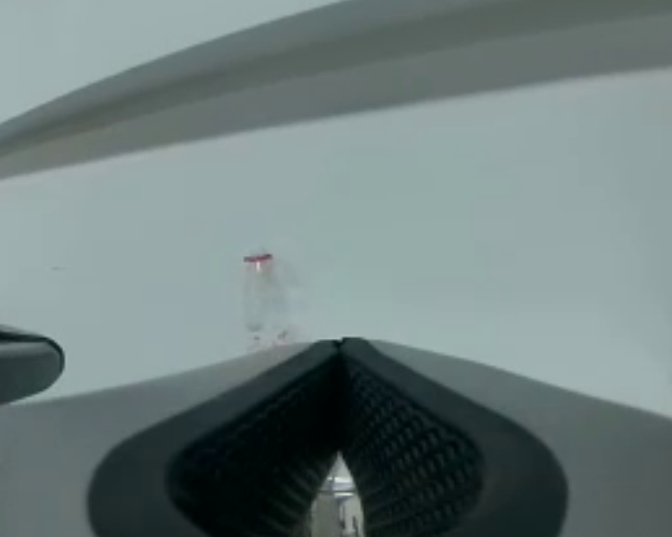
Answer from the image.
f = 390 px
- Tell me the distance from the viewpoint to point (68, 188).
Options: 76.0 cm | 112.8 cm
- 112.8 cm
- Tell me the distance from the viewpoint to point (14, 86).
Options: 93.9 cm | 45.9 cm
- 93.9 cm
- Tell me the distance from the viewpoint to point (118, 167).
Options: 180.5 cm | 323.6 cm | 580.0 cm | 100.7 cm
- 100.7 cm
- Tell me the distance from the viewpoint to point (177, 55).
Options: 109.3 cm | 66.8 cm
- 66.8 cm
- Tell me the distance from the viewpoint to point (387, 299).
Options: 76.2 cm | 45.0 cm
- 76.2 cm
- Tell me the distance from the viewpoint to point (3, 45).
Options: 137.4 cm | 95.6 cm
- 95.6 cm
